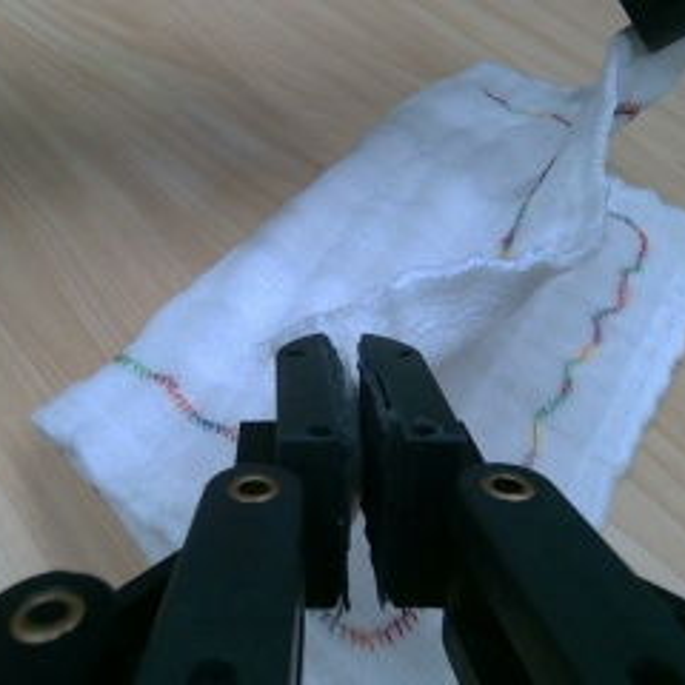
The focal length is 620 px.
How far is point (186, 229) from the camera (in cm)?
23.9
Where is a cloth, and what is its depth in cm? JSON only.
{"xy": [435, 246], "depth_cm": 23.1}
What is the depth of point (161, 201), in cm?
24.6
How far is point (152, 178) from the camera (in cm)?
25.3
